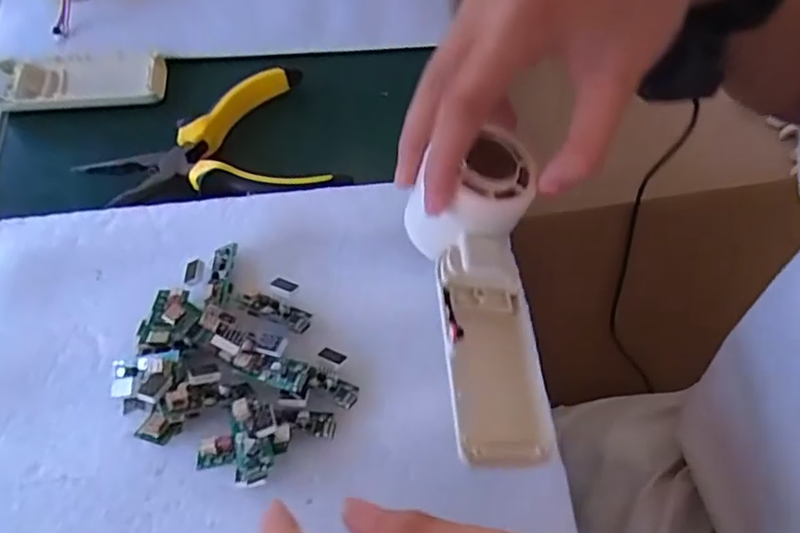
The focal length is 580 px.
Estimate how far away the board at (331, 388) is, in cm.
27.0
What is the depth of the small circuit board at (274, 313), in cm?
28.8
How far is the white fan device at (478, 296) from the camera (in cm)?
27.0
